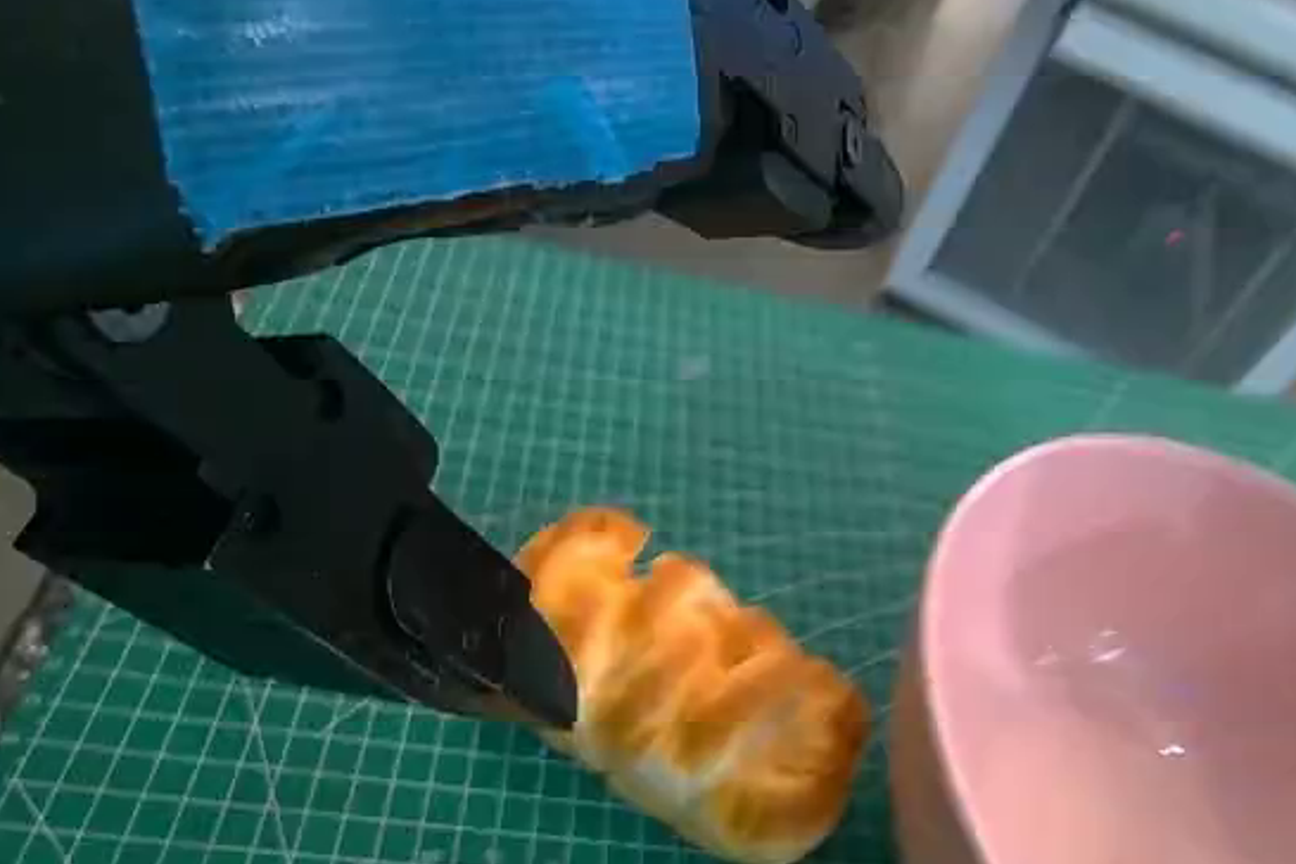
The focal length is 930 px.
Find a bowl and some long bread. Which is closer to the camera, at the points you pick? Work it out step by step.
Bowl: pixel (1185, 663), depth ≈ 30.5 cm
Long bread: pixel (699, 713), depth ≈ 24.5 cm
Depths: 24.5 < 30.5
Closer to the camera: long bread
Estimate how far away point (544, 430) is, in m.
0.354
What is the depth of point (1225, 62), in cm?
96.4
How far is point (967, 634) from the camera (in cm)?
28.0
